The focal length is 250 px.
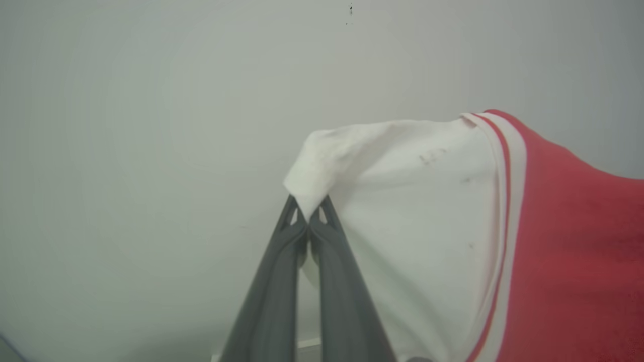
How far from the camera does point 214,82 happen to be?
0.385 m

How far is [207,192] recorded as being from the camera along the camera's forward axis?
434mm

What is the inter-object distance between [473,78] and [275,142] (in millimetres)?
353

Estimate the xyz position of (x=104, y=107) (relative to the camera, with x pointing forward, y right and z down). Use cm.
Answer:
(37.1, -33.4, -10.3)

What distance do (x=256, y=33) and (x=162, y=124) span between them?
0.208 m

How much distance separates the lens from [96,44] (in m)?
0.346

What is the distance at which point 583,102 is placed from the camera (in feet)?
1.440

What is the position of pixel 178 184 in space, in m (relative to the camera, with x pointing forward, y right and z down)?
(0.421, -0.243, 0.019)

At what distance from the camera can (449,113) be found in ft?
1.399

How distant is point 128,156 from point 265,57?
0.276m

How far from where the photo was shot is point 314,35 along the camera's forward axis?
0.369m

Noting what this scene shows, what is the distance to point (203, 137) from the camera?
16.05 inches

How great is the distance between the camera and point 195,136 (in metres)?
0.406

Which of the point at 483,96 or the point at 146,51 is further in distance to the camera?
the point at 483,96

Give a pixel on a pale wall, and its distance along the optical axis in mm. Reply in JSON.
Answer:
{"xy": [150, 126], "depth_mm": 390}

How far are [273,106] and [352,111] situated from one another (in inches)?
5.15

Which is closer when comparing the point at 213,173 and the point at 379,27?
the point at 379,27
